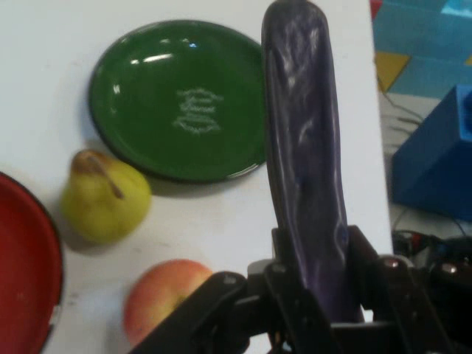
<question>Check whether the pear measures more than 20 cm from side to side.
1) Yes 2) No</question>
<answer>2</answer>
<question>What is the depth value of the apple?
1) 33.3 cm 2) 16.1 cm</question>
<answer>1</answer>
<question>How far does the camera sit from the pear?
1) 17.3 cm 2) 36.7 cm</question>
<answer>2</answer>
